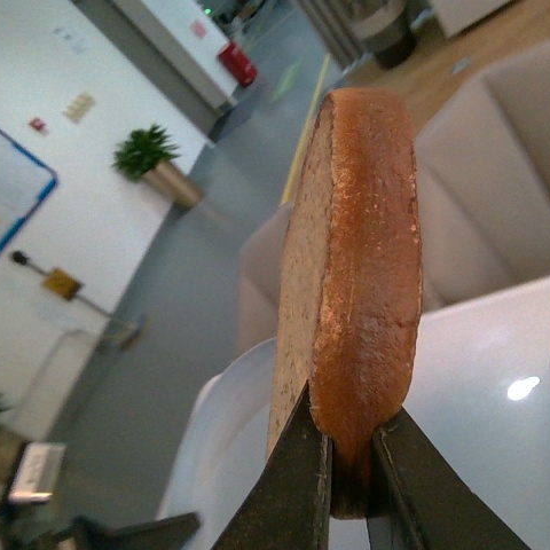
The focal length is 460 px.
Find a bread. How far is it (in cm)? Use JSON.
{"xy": [350, 269], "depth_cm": 8.2}
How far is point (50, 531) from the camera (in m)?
0.283
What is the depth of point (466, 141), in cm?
75.2
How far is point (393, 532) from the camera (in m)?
0.069
